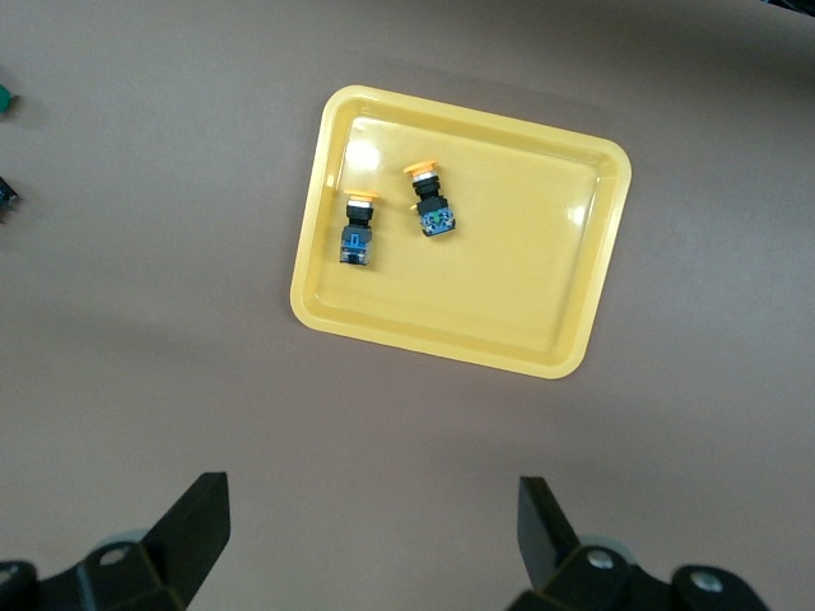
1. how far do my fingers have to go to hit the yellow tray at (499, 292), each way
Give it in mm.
117 right, 30 up, 407 forward
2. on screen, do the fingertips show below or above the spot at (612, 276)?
below
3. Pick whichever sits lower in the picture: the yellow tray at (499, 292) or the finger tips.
the finger tips
